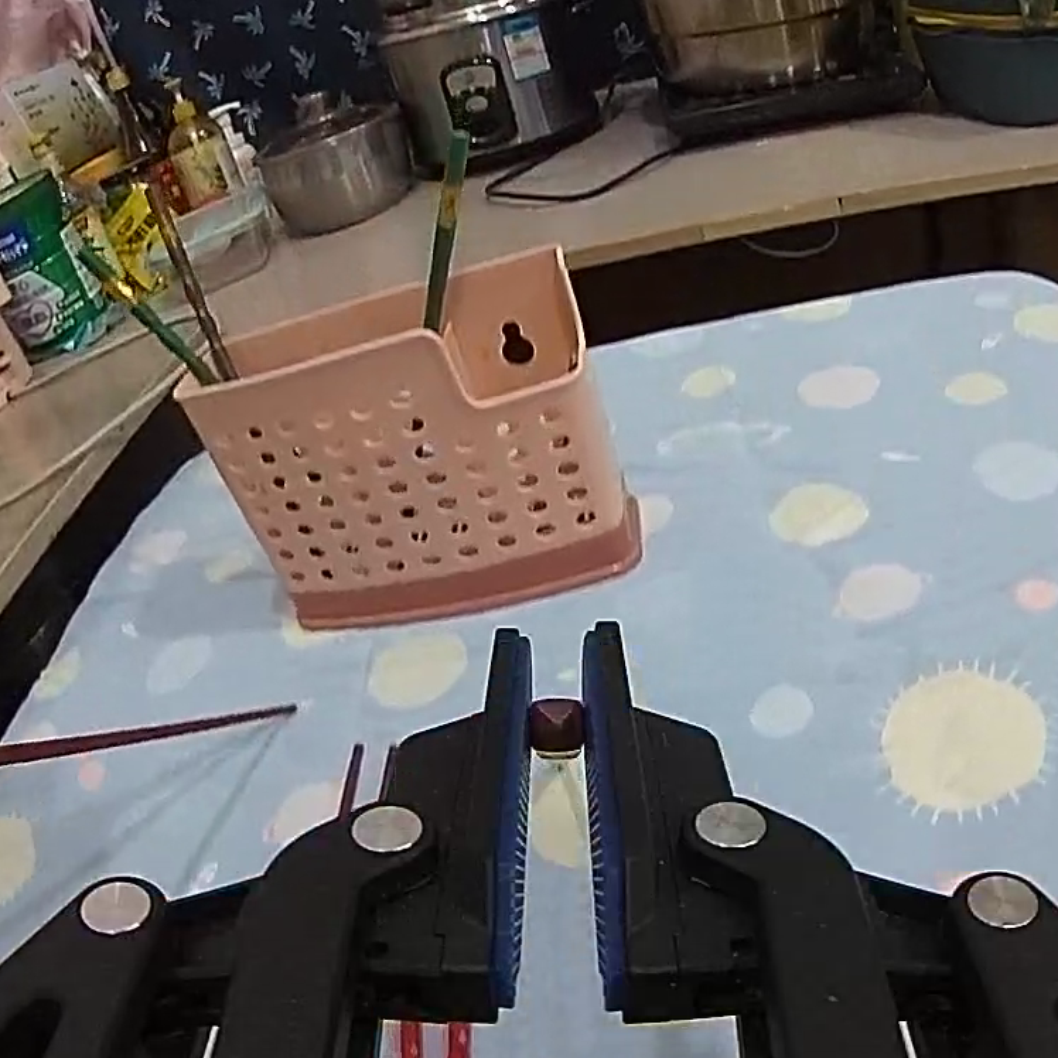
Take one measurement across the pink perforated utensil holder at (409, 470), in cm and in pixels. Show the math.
Actual size ≈ 16.0 cm
Opposite edges: (361, 299), (453, 613)
Size in pixels = sqrt((453 - 361)^2 + (613 - 299)^2) = 327 px
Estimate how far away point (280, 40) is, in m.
1.201
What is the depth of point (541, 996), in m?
0.248
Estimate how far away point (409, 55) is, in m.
0.939
